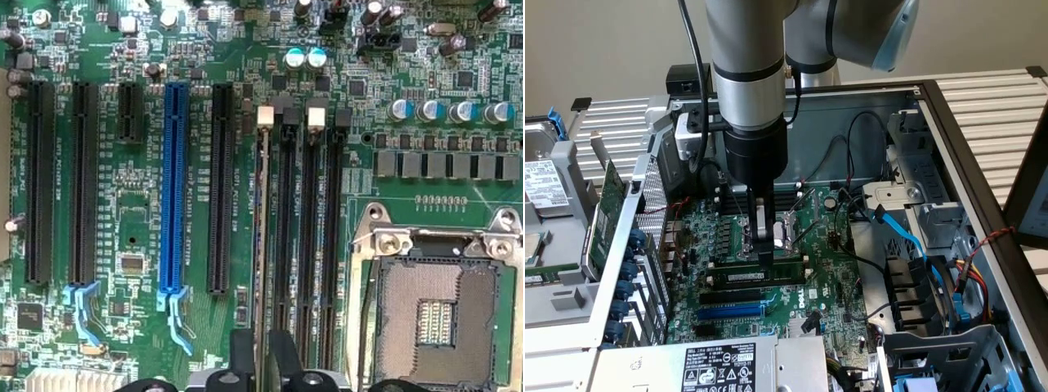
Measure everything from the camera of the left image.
- the metal-framed CPU socket near 435,314 depth (from camera): 20.6 cm
- pixel 26,358 depth (from camera): 20.5 cm
- pixel 378,287 z-depth: 20.5 cm
- the metal-framed CPU socket near 435,314 → pixel 357,364 length: 4.1 cm
- pixel 87,129 range from camera: 19.4 cm
